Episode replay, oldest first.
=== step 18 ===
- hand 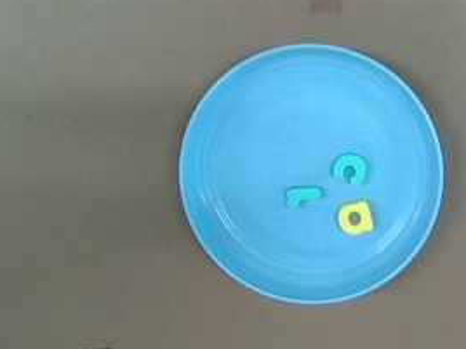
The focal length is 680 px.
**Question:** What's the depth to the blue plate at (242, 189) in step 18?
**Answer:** 53.1 cm

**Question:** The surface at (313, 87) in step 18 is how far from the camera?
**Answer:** 50.5 cm

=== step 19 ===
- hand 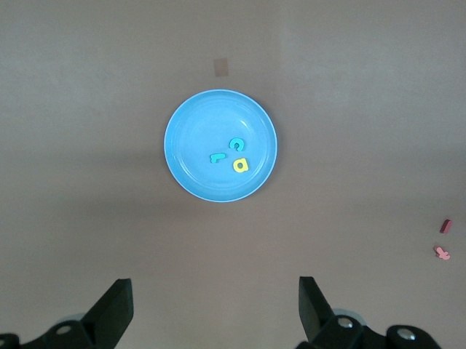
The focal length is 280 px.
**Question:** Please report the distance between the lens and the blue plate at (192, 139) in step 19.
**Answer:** 50.4 cm

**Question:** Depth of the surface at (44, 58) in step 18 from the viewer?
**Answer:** 55.0 cm

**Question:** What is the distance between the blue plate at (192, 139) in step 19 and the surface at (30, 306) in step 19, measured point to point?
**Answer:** 51.1 cm

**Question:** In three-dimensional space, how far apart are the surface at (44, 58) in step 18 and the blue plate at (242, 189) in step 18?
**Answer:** 18.5 cm

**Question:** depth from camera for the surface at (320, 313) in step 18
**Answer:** 54.7 cm

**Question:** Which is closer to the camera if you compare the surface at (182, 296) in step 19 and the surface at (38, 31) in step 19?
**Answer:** The surface at (38, 31) in step 19

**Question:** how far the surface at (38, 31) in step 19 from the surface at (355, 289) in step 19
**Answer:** 75.8 cm

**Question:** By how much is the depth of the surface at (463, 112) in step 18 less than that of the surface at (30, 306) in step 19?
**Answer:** 10.8 cm

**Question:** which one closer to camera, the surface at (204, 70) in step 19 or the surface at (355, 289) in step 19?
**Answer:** The surface at (204, 70) in step 19

